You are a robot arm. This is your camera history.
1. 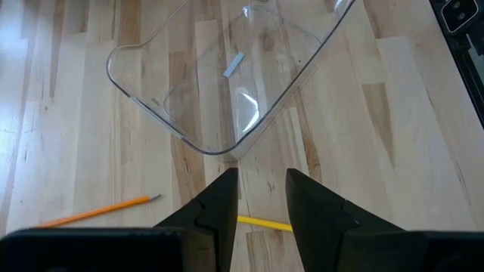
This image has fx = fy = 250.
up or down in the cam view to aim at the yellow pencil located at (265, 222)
Down
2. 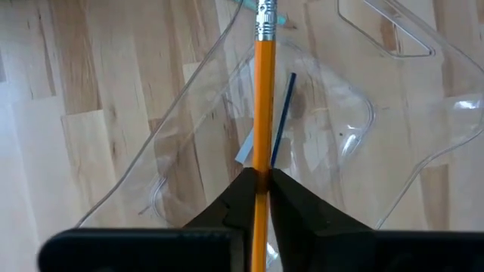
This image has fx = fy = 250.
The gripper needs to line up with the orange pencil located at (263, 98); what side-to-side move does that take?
3 mm left
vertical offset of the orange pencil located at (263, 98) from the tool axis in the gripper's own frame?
38 mm up
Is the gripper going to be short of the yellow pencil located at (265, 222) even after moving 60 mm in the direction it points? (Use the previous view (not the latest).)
Yes
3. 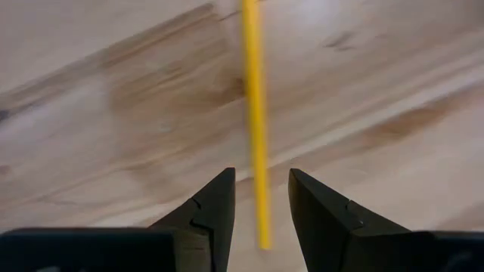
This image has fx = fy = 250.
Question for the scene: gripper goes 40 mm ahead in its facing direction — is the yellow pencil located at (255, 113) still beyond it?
No
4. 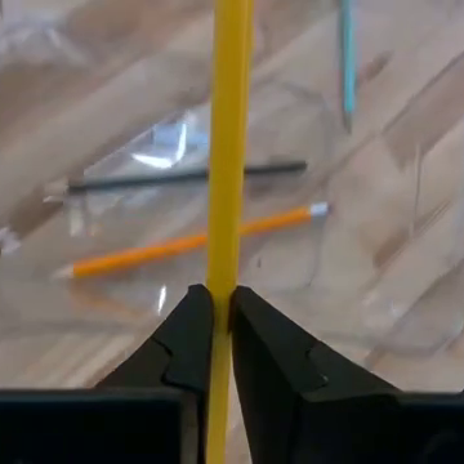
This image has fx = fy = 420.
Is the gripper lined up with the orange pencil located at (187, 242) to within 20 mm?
No
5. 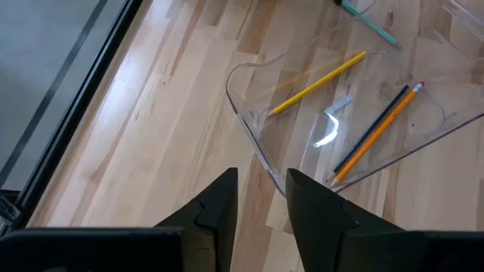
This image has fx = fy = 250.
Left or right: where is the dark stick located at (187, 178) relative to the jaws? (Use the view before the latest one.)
Left
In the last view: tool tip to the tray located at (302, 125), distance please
258 mm
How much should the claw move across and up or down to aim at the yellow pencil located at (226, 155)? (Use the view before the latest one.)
2 mm left and 41 mm up
